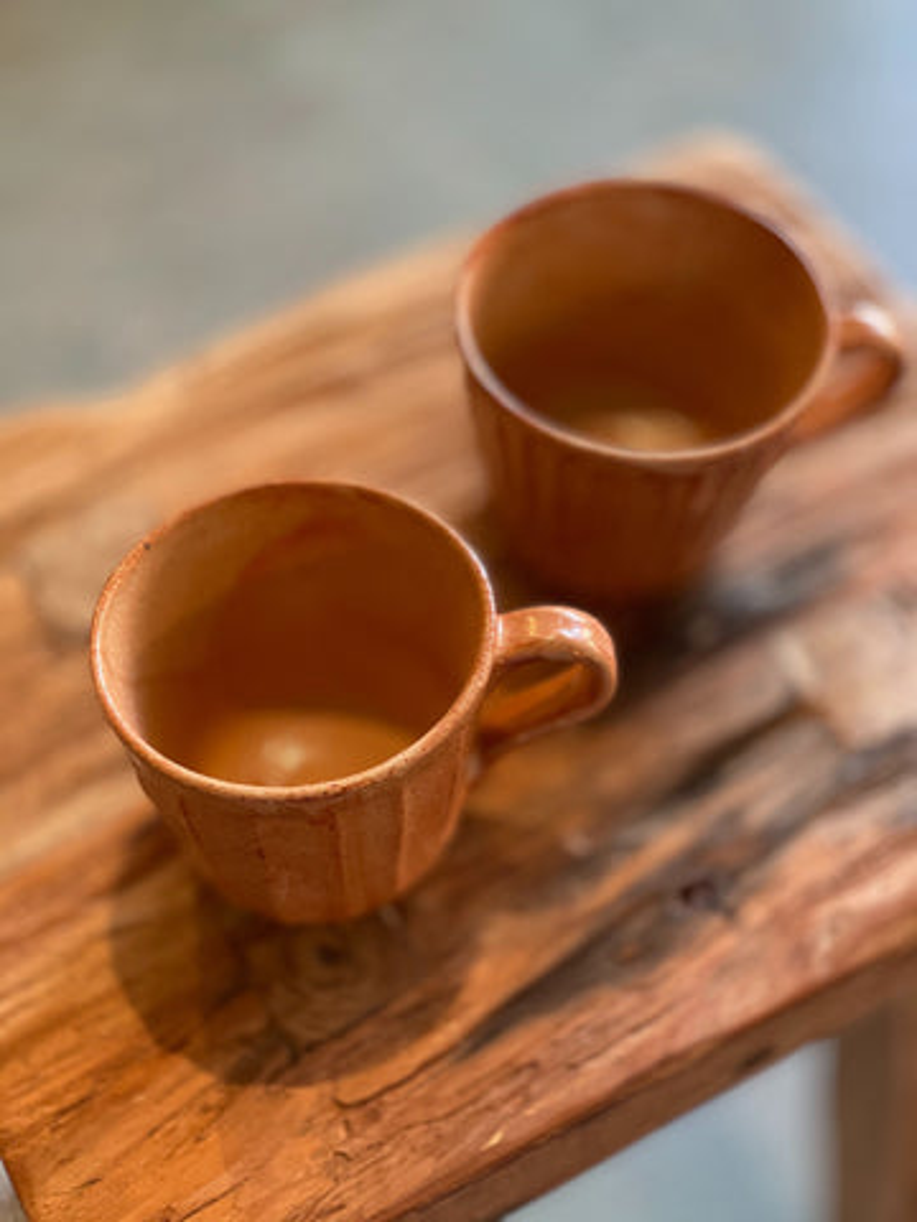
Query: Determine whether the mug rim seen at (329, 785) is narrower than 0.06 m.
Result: No
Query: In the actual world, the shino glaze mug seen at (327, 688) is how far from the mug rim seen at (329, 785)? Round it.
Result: That's roughly 9 cm.
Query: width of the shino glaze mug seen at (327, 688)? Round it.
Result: About 12 cm.
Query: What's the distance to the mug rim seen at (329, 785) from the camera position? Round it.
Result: I'd estimate 43 cm.
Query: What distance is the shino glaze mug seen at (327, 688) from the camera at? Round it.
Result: The camera is 53 cm from the shino glaze mug seen at (327, 688).
